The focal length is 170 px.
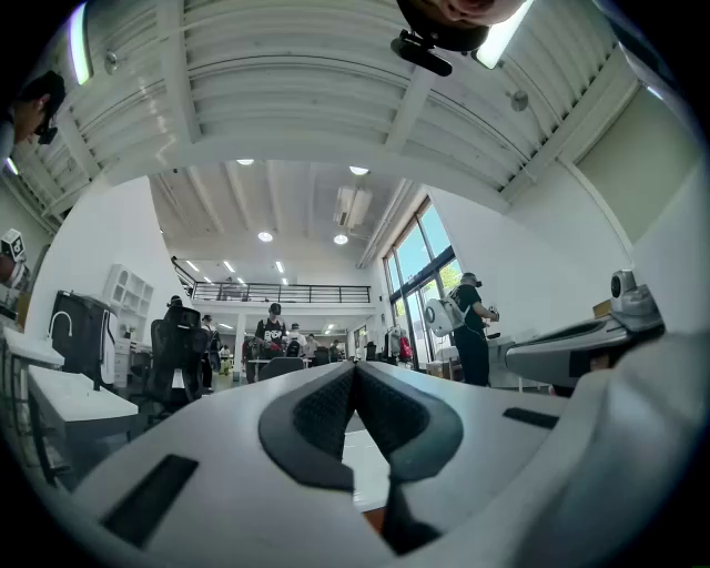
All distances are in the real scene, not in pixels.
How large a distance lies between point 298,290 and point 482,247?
6.302 meters

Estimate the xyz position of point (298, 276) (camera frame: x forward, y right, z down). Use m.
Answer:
(6.875, -2.298, -0.203)

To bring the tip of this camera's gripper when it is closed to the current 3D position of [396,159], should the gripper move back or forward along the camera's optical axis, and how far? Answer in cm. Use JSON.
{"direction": "forward", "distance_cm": 127.3}

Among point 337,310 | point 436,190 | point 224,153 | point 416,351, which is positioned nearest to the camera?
point 224,153

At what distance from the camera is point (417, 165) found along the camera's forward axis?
4.762 feet

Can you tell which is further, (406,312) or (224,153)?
(406,312)

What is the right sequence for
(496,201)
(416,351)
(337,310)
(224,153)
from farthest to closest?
(337,310) > (416,351) > (496,201) > (224,153)

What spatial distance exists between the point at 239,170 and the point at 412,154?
5.871 metres

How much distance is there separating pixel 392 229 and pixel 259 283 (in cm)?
603.4

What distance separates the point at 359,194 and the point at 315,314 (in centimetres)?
467.5

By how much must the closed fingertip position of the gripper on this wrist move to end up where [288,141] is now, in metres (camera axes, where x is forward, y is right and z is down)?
(0.997, -0.548, -1.237)

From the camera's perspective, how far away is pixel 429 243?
416.5cm

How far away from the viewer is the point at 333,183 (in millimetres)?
5169

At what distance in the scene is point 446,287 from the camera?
142.07 inches

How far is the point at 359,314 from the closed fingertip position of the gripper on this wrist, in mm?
6888

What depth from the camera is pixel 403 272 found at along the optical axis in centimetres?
550.1

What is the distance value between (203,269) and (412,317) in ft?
29.015

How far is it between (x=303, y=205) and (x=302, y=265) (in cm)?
251.2

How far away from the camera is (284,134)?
1087 mm

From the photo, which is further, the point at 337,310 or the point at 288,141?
the point at 337,310

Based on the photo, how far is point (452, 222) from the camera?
119.49 inches

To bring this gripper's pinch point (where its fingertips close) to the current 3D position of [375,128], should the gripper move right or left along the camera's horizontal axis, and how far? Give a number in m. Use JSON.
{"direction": "right", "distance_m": 0.206}

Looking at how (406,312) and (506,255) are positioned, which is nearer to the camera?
(506,255)

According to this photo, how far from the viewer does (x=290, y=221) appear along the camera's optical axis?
663.5 cm

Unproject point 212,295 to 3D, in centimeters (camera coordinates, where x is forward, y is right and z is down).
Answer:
(588.4, -601.8, 60.6)

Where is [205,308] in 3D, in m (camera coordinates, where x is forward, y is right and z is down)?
(5.421, -5.972, 1.115)

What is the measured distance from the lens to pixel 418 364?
14.228 ft
